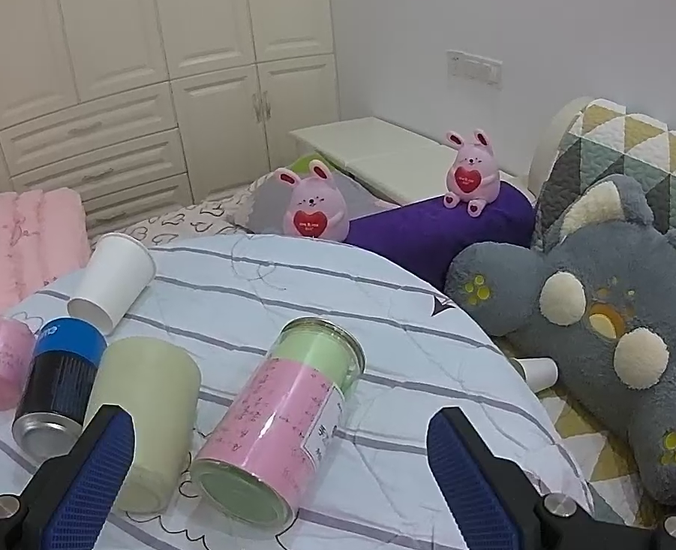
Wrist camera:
grey plush cat pixel	column 617, row 326
camera proximity point column 340, row 40 vs point column 118, row 61	point column 118, row 61
point column 165, row 59 to point column 468, row 498 depth separation (inches)	63.8
pixel of the pink-green jar	column 278, row 418
